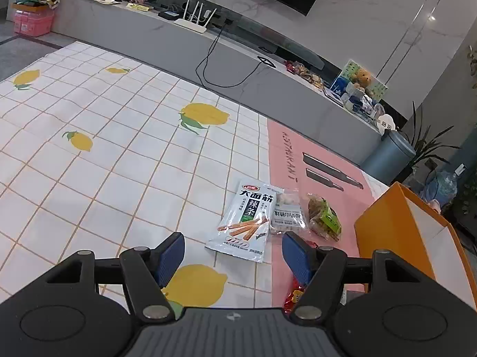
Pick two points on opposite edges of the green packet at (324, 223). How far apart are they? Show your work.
True size ≈ 6.1 cm
Endpoints: (321, 197), (327, 239)
Size in pixels = √((327 − 321)² + (239 − 197)²) = 42 px
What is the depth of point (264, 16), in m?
1.412
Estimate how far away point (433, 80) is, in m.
1.455
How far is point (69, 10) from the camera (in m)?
1.182
